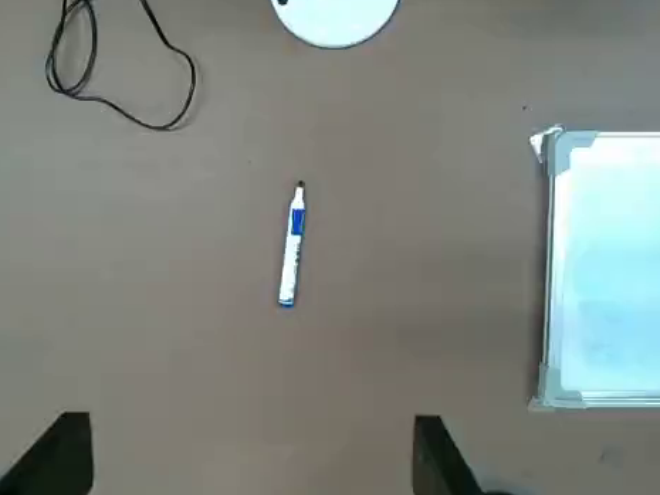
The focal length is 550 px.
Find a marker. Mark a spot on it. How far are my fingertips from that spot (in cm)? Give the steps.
Where the fingertips would meet: pixel (255, 423), depth ≈ 15.6 cm
Marker: pixel (297, 209), depth ≈ 59.5 cm
Ahead = object depth − fingertip depth = 59.5 − 15.6 = 43.9 cm
Right of the fingertips ≈ 2.2 cm
Down from the fingertips ≈ -8.9 cm
Total distance = √(ahead² + right² + down²) = √(43.9² + 2.2² + (-8.9)²) = 44.8 cm
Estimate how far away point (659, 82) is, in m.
0.58
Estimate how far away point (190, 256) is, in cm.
60.9
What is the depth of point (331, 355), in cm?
61.1
